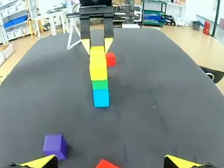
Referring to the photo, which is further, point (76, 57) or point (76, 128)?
point (76, 57)

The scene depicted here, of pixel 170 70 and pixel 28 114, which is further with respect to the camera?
pixel 170 70

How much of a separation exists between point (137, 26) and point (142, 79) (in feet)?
7.718

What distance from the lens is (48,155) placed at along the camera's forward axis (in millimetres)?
196

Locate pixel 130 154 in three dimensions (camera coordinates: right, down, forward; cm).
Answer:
(2.9, 11.0, 21.0)

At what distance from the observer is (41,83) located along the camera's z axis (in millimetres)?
381

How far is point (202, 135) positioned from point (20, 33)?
5371mm

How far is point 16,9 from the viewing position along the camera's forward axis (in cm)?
353.2

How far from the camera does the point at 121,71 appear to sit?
1.328 ft

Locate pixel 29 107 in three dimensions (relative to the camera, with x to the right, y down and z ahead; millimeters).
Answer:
(-196, 49, 306)

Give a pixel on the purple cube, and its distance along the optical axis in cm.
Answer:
(54, 146), 19.3 cm

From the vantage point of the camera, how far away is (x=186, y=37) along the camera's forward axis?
10.333 ft

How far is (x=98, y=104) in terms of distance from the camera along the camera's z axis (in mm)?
294

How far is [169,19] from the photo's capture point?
3.934 meters

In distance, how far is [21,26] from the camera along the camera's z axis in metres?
3.958

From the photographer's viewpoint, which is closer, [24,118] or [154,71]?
[24,118]

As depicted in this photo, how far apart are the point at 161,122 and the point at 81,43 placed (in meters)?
0.479

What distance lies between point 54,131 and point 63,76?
0.192m
